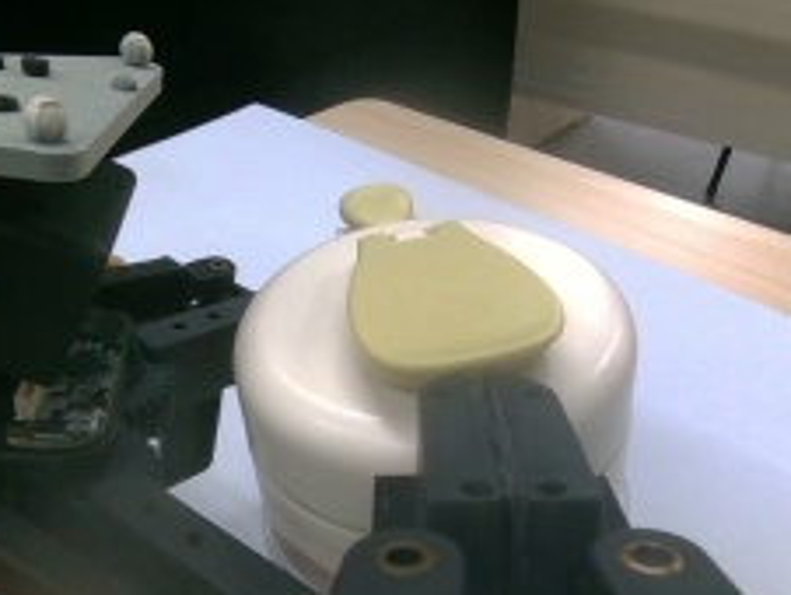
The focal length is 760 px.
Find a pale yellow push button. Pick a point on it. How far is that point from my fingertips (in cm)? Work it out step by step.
Where the fingertips would meet: at (472, 432), depth: about 11.2 cm
Pale yellow push button: at (456, 309), depth: about 11.4 cm
Forward = object depth - fingertip depth = 11.4 - 11.2 = 0.2 cm
Right of the fingertips: about -0.2 cm
Down from the fingertips: about -1.8 cm
Total distance = sqrt(forward^2 + right^2 + down^2) = sqrt(0.2^2 + (-0.2)^2 + (-1.8)^2) = 1.8 cm
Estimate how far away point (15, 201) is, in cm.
11.2
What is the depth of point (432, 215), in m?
0.407
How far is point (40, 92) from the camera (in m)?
0.116
